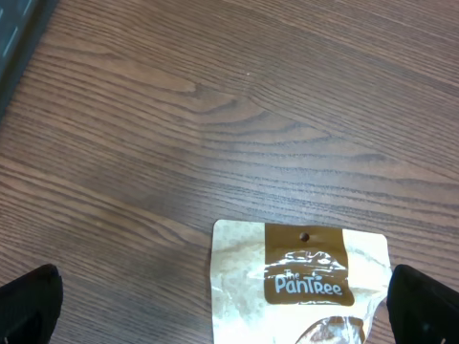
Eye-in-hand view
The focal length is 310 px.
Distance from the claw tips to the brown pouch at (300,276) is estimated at 17.1cm.
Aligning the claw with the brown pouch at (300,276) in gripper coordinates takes 6.5cm to the right and 11.0cm down.
